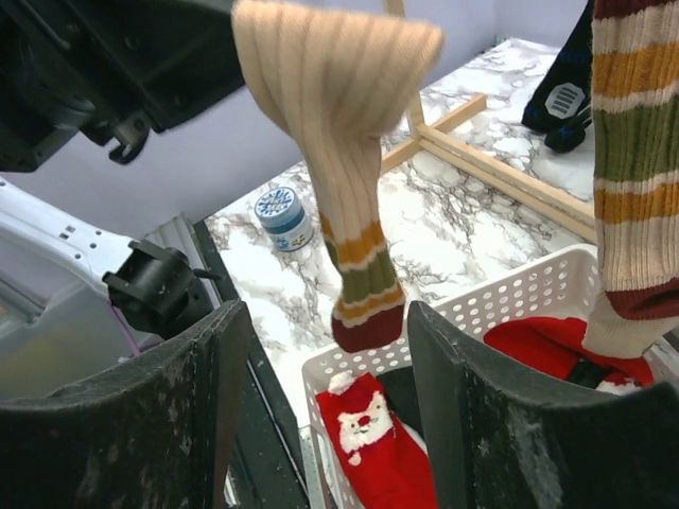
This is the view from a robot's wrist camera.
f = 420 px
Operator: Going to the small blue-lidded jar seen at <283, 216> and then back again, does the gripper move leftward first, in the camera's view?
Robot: Yes.
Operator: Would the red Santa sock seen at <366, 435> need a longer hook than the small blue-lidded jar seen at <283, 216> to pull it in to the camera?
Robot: No.
